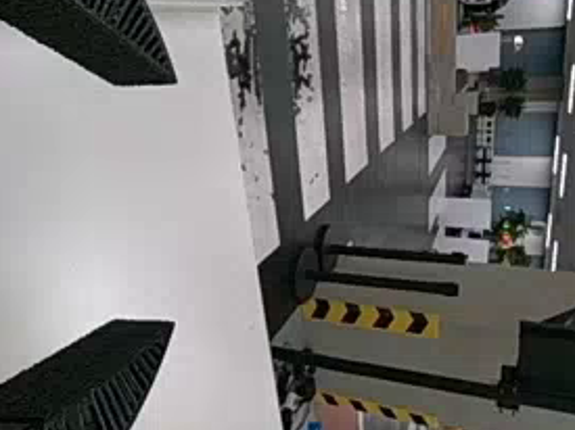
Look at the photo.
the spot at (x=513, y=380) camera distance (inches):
59.7
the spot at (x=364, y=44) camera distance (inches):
136.1
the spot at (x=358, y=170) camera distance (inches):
138.8
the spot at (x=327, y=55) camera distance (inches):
109.9
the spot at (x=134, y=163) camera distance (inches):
17.8
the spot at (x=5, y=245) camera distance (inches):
13.8
